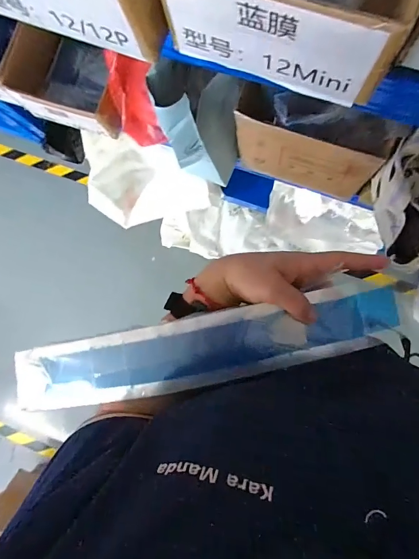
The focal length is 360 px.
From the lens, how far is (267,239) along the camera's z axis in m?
1.04

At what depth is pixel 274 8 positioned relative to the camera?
290 millimetres

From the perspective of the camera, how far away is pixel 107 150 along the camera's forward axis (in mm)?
976

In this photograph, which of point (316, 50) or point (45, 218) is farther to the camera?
point (45, 218)

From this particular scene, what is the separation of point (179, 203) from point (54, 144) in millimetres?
455

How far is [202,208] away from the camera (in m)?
1.29

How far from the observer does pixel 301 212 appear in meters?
1.07

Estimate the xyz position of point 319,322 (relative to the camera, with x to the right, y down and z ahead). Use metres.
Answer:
(0.107, 0.042, 0.348)

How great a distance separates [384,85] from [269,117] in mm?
160

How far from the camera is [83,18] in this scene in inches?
14.49

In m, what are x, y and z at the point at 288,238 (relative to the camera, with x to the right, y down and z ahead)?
(0.236, -0.123, 1.070)

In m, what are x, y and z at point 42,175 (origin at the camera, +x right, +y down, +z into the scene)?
(-0.946, -0.591, 2.027)

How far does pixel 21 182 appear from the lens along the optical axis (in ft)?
6.52

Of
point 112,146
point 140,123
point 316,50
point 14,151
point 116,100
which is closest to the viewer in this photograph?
point 316,50

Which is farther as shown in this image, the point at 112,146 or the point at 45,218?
the point at 45,218

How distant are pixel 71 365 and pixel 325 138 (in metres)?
0.48

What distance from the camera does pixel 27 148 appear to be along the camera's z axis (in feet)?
4.62

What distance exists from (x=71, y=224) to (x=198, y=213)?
1.20 meters

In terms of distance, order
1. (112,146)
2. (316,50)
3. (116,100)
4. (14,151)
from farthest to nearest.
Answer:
(14,151), (112,146), (116,100), (316,50)

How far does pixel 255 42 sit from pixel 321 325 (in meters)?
0.28

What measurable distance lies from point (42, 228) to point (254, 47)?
2.02 metres

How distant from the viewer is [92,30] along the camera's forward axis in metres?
0.38

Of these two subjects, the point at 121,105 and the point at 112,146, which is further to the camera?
the point at 112,146
